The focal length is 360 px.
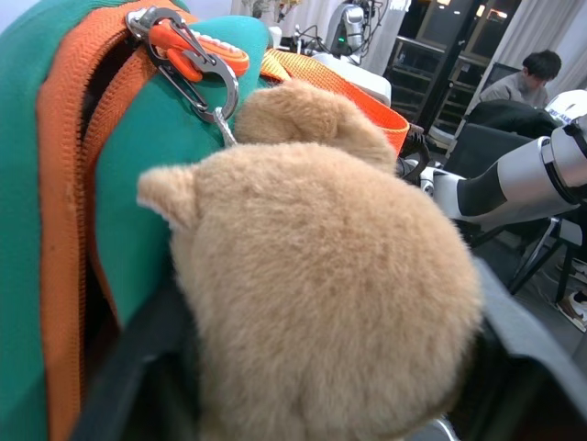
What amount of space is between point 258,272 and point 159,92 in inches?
2.12

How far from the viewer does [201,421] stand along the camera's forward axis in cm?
6.9

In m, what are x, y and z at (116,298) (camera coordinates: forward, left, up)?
(0.079, 0.039, -0.017)

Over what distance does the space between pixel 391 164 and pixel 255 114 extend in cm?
3.9

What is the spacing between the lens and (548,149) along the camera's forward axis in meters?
0.30

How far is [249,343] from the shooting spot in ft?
0.20

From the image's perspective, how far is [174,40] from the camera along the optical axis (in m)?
0.09

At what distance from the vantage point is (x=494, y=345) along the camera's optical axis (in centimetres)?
6.0

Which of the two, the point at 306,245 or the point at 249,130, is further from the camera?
the point at 249,130

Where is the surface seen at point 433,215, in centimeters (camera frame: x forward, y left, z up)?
(6.9, -2.7, 0.1)

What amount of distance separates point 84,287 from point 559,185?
13.58 inches

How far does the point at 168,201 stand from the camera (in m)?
0.07

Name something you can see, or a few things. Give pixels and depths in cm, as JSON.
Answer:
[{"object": "metal clip", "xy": [201, 66], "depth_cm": 9.0}]

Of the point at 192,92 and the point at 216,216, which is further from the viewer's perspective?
the point at 192,92

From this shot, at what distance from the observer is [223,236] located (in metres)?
0.06

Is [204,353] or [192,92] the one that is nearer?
[204,353]

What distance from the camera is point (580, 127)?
0.925ft
